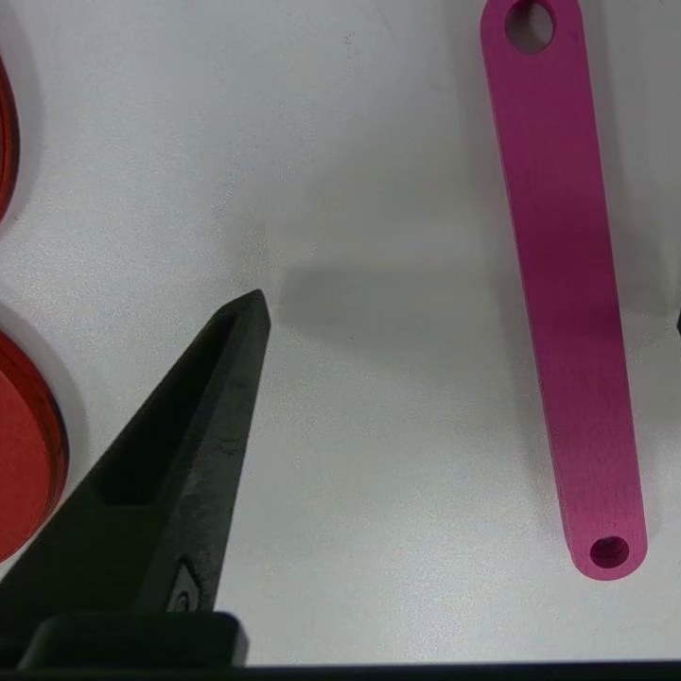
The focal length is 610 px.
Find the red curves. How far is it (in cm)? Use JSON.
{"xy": [5, 445], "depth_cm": 13.2}
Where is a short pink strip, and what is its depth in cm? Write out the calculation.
Position in the image: (571, 312)
Edge pixels: (523, 294), (616, 281)
Apparent size = √((616 − 523)² + (294 − 281)²) = 94 px
Physical size ≈ 1.8 cm
Distance from the camera = focal length × physical size / apparent size = 610 × 1.8 / 94 = 11.7 cm
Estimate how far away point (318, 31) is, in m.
0.112
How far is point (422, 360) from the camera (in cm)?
13.3
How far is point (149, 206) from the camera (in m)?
0.123
